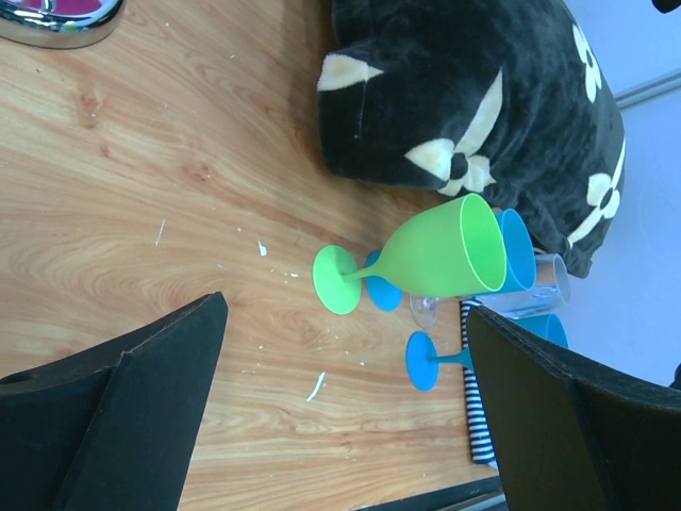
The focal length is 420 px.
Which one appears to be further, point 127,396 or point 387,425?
point 387,425

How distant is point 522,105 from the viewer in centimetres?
44.0

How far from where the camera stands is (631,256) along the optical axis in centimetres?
78.0

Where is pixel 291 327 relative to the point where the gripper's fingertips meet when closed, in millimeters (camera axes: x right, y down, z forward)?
(-51, 44, 234)

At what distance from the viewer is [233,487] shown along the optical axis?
1.008ft

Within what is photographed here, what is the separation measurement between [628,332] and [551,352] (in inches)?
31.96

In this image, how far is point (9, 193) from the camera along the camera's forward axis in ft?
0.80

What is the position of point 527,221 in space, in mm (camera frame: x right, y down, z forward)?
(250, -52, 575)

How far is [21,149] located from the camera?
25.2cm

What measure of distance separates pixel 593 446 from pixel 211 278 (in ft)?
0.99

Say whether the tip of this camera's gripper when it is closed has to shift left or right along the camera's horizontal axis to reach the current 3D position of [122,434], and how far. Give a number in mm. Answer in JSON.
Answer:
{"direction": "left", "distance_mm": 45}

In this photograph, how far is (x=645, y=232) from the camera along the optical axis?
2.546 ft

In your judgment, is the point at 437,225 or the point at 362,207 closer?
the point at 437,225

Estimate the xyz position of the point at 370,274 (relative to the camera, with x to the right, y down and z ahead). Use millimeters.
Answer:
(24, 15, 415)

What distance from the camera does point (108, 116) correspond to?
29.7cm

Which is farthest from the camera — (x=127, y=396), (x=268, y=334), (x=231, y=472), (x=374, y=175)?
(x=374, y=175)

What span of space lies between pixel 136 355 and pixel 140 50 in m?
0.32

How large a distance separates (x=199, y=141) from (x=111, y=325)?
0.17 metres

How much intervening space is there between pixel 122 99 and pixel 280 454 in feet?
1.00

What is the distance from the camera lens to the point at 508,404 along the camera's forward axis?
110 millimetres

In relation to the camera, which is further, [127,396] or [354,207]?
[354,207]

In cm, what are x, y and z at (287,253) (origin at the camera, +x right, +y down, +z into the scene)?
(-5.7, -0.5, 39.9)

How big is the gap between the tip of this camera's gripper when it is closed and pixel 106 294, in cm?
19.9

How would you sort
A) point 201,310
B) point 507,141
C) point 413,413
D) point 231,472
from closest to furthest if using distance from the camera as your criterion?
point 201,310
point 231,472
point 507,141
point 413,413

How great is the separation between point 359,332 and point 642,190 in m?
0.69

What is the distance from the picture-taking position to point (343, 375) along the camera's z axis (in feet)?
1.38

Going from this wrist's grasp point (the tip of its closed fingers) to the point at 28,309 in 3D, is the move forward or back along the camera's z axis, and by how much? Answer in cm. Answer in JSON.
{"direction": "forward", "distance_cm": 8.8}
